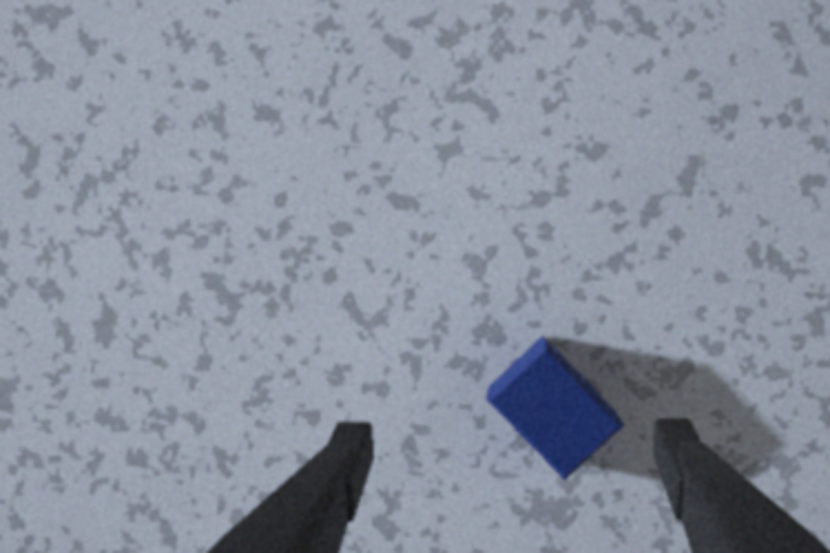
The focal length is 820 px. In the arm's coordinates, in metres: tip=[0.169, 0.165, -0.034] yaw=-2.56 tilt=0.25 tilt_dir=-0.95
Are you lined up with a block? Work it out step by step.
Block: at (554, 408)
Going straight down, the gripper lands at: (513, 398)
Gap right in the image: about 0.012 m
Gap up in the image: about -0.003 m
Image right, in the arm's axes = (cos(yaw), sin(yaw)) = (cos(-2.56), sin(-2.56)) = (-0.836, -0.549)
Image up, in the arm's axes = (-sin(yaw), cos(yaw)) = (0.549, -0.836)
Move = gap right * image right + gap up * image up = 0.012 * (-0.836, -0.549) + (-0.003) * (0.549, -0.836) = (-0.012, -0.004) m
New position = tip + move = (0.169, 0.165) + (-0.012, -0.004) = (0.157, 0.161) m
Length of the move = sqrt((-0.012)^2 + (-0.004)^2) = 0.013 m
Lined up (within 0.02 m)? 0.013 < 0.02, so yes
